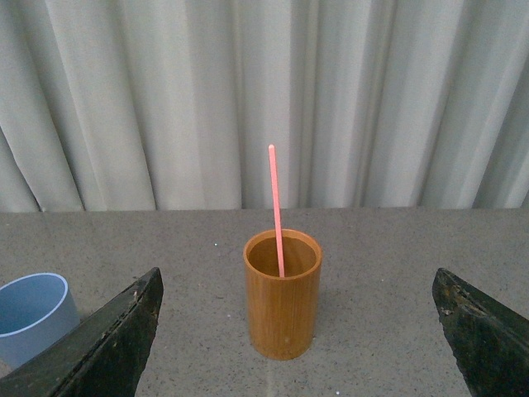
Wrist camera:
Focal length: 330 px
With respect to the fingers, the blue cup at pixel (46, 320) is located on the left.
Measured along the approach axis, the fingertips are short of the blue cup at pixel (46, 320) by 129 mm.
